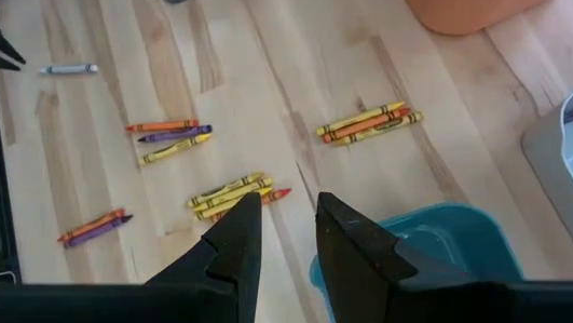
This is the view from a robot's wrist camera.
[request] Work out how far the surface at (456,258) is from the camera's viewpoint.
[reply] 32.9 cm.
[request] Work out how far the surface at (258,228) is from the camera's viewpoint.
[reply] 8.6 cm.
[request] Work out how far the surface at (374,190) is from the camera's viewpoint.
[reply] 35.5 cm.
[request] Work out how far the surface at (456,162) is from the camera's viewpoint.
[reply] 34.7 cm.
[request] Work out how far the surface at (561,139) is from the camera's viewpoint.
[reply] 27.0 cm.
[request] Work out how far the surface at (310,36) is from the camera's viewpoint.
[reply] 39.3 cm.
